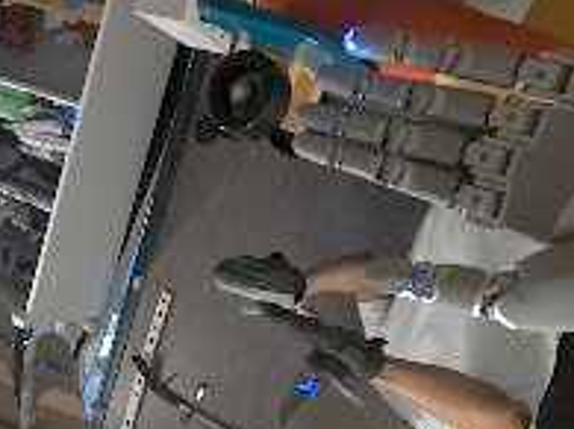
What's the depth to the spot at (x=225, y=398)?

199.3 cm.

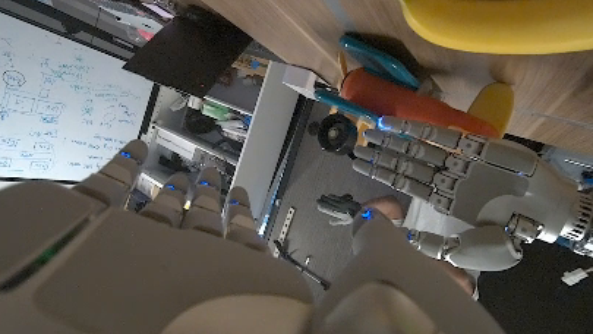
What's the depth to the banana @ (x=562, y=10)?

22.1 cm.

